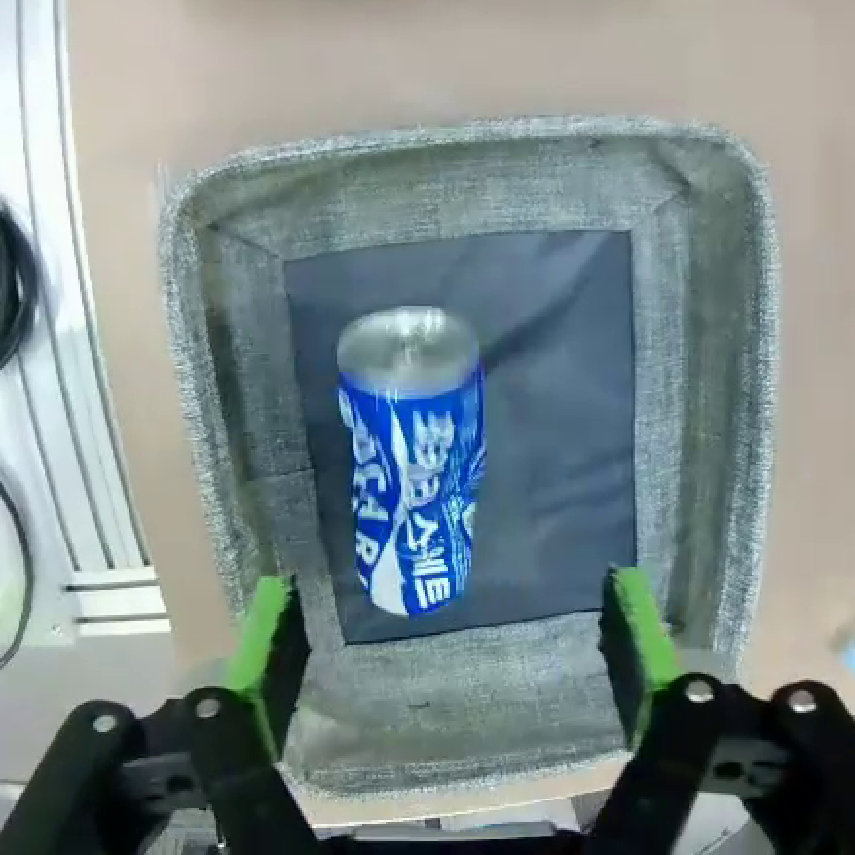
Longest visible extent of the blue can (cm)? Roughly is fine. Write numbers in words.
fourteen centimetres
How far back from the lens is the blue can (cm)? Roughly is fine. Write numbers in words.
twenty-nine centimetres
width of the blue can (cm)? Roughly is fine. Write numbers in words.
six centimetres
